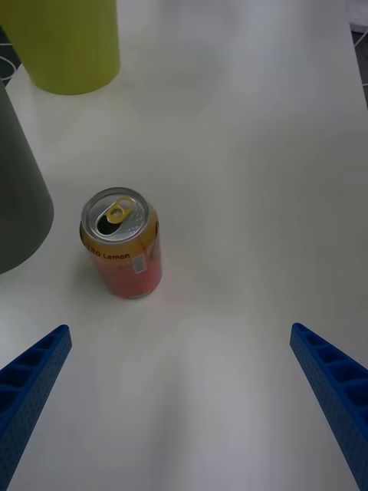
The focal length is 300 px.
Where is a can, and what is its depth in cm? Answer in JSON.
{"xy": [123, 252], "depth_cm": 23.8}
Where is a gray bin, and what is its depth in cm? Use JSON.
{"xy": [19, 207], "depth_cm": 30.4}
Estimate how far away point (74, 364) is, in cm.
30.4
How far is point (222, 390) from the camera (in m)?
0.295
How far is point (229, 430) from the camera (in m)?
0.279
